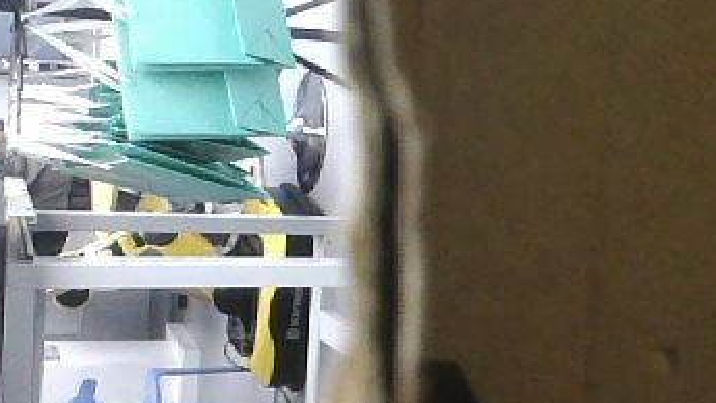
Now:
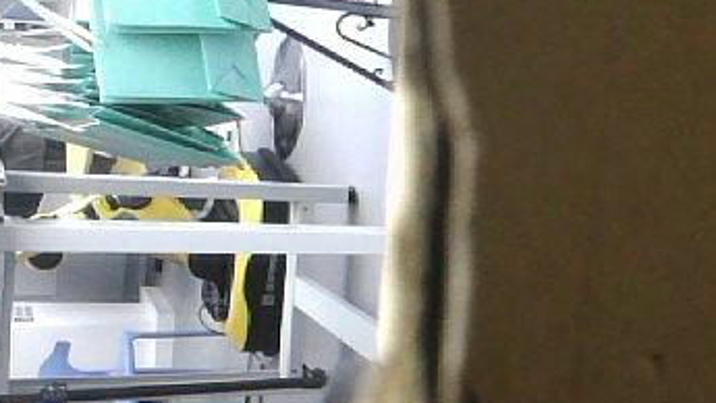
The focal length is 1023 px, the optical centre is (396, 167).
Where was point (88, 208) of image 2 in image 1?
[114, 245]
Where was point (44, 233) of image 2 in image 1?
[71, 271]
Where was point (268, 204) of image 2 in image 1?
[292, 238]
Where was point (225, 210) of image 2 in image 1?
[249, 245]
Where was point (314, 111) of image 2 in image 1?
[336, 144]
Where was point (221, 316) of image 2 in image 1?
[246, 351]
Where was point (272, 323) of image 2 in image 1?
[298, 357]
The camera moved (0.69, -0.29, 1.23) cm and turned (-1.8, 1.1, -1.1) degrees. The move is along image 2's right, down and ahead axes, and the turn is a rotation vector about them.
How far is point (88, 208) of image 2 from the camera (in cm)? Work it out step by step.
In image 1: (114, 245)
Lens distortion: small
Corrected for the turn = (114, 245) rotated by (1.8, -1.1, 1.1) degrees = (92, 207)
Disparity in x = 92 - 88 = 4 px, too small to triangulate
Depth by eye ≈ 319.9 cm
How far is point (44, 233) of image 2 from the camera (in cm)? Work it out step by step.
In image 1: (71, 271)
Lens distortion: small
Corrected for the turn = (71, 271) rotated by (1.8, -1.1, 1.1) degrees = (48, 233)
Disparity in x = 48 - 44 = 4 px, too small to triangulate
Depth by eye ≈ 177.9 cm
